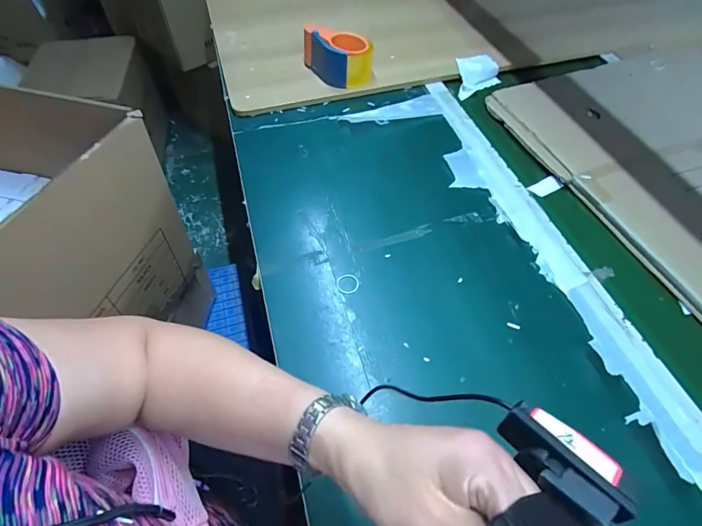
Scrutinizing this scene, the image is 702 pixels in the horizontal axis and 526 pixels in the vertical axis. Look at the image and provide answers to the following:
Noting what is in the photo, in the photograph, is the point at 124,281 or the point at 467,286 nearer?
the point at 467,286

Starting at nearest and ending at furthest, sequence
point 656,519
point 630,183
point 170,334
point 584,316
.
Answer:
point 170,334 → point 656,519 → point 584,316 → point 630,183

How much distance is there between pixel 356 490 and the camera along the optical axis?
0.218 m

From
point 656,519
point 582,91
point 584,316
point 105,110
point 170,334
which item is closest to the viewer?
point 170,334

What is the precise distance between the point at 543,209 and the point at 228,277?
77.3 cm

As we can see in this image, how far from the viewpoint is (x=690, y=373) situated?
0.469m

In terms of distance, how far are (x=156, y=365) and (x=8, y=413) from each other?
10.1 centimetres

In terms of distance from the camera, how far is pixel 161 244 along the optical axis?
2.229 feet

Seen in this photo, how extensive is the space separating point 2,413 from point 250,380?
13.6cm

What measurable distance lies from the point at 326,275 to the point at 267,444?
0.293 m

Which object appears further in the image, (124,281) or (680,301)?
(124,281)

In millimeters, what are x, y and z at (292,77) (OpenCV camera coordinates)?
(-130, -411, 862)

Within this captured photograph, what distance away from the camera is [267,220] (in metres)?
0.609

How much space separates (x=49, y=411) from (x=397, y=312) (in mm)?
373

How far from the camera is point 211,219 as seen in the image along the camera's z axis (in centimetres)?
160.5

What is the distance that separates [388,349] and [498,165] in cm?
39.8

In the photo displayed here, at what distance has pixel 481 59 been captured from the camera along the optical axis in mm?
861

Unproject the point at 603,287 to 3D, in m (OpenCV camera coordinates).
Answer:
(0.347, 0.034, 0.536)

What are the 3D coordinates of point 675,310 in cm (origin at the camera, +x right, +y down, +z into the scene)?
(43.5, 6.4, 52.2)

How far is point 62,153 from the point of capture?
0.696 meters

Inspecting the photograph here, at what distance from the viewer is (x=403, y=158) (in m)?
0.691

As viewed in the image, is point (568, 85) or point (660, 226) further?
point (568, 85)

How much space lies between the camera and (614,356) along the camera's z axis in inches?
18.34
